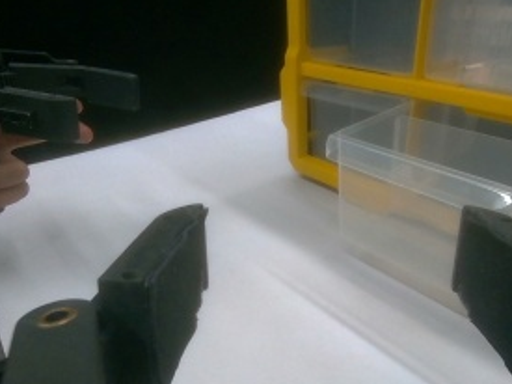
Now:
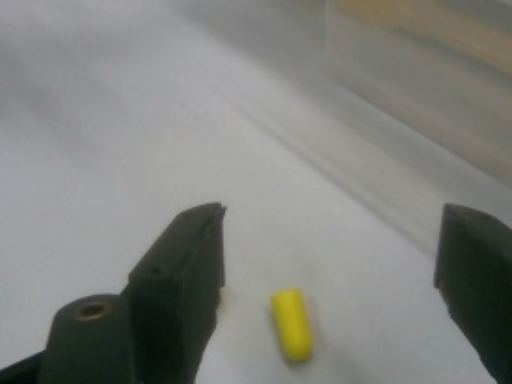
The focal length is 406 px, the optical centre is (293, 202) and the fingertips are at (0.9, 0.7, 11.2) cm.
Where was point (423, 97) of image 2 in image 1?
[416, 263]
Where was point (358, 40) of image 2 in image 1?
[364, 223]
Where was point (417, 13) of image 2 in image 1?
[404, 205]
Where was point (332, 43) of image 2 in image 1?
[344, 225]
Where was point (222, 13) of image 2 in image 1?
[257, 204]
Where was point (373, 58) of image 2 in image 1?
[376, 235]
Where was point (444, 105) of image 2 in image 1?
[432, 268]
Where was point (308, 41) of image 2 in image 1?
[324, 225]
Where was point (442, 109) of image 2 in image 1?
[431, 271]
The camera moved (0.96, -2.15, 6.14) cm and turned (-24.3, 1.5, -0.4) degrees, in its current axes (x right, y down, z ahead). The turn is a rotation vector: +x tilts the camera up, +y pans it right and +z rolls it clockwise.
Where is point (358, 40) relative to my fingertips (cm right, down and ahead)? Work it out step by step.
Same point in image 1: (364, 223)
Lens distortion: small
With the camera's turn undone = (364, 223) rotated by (24.3, -1.5, 0.4) degrees = (358, 44)
Parallax in y = 44 − 40 = 4 px, too small to triangulate
Estimated depth ≈ 19.8 cm
Right of the camera = (x − centre x) × depth / focal length = (358 − 293) × 19.8 / 406 = 3.2 cm
Down from the camera = (y − centre y) × depth / focal length = (40 − 202) × 19.8 / 406 = -7.9 cm
Offset = (right, down, depth) − fingertips = (3.2, -7.9, 19.8) − (0.9, 0.7, 11.2) = (2.3, -8.6, 8.6) cm
Would closing now pinch that exact spot? no
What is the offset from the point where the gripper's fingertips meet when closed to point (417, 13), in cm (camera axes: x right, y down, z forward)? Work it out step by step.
Same point in image 1: (404, 205)
Lens distortion: small, but there's too little parallax to triangulate reliably
Estimated depth ≈ 17.2 cm
Right of the camera = (x − centre x) × depth / focal length = (417 − 293) × 17.2 / 406 = 5.3 cm
Down from the camera = (y − centre y) × depth / focal length = (13 − 202) × 17.2 / 406 = -8.0 cm
Offset = (right, down, depth) − fingertips = (5.3, -8.0, 17.2) − (0.9, 0.7, 11.2) = (4.4, -8.7, 6.0) cm
Would closing now pinch that exact spot? no
